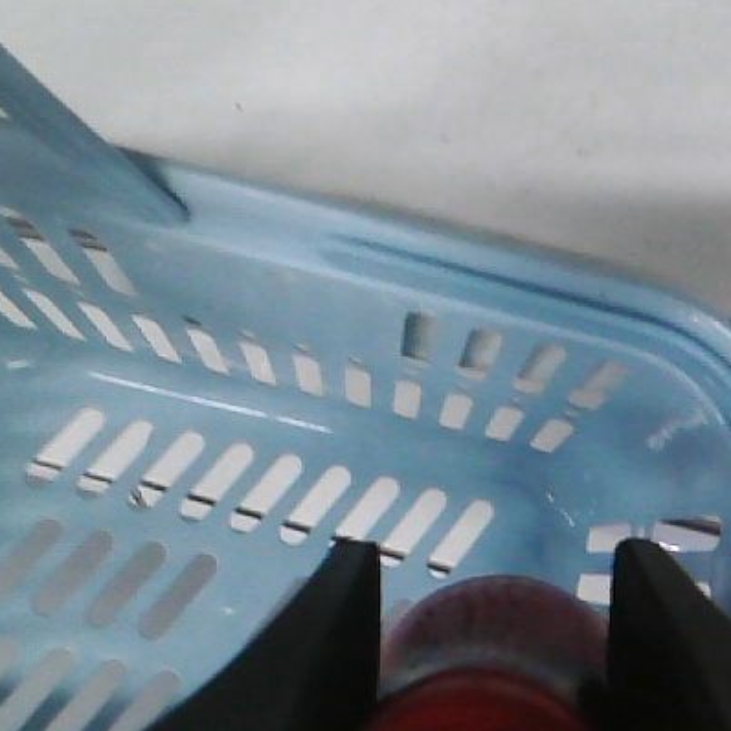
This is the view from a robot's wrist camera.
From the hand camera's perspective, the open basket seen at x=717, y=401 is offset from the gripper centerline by 0.006 metres up.
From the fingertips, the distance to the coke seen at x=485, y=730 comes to 0.031 metres.
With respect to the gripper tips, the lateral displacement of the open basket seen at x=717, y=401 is 0.042 metres right.
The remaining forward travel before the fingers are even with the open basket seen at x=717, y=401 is 0.055 metres.
